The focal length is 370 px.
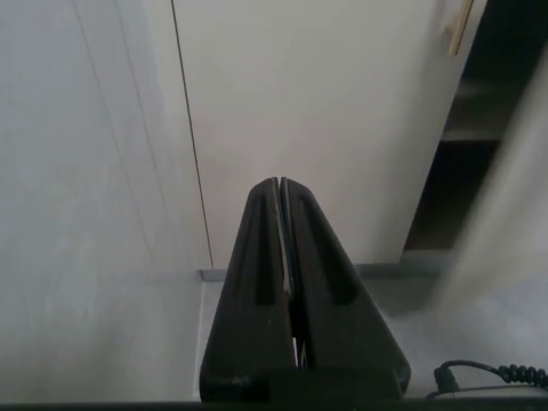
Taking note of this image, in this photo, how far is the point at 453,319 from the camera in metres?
0.792

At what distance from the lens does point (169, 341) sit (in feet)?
1.723

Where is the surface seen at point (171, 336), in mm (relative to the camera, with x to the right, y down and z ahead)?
(-153, 195, 542)

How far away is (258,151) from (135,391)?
1.345 ft

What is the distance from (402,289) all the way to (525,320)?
0.799 ft

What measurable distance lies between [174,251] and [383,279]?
1.686 feet

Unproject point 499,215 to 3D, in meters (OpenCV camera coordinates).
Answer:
(0.375, 0.017, 0.638)

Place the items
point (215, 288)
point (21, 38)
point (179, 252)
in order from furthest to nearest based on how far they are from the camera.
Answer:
point (215, 288) → point (179, 252) → point (21, 38)

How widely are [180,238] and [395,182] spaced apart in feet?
1.321

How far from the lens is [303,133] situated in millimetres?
628

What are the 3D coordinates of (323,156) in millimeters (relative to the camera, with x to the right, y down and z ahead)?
(86, -85, 661)

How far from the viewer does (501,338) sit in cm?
76.2

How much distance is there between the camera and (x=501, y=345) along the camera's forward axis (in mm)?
753

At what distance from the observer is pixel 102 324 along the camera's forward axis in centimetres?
29.8

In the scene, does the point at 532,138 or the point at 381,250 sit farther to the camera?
the point at 381,250

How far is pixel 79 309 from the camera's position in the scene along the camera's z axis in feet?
0.856

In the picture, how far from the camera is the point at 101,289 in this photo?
0.301 m

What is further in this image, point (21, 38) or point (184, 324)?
point (184, 324)

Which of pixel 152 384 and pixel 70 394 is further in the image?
pixel 152 384

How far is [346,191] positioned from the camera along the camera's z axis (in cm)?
70.9

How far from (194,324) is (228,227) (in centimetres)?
20.6

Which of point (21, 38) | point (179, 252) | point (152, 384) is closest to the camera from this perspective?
point (21, 38)

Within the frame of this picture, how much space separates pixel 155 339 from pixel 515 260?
658 mm
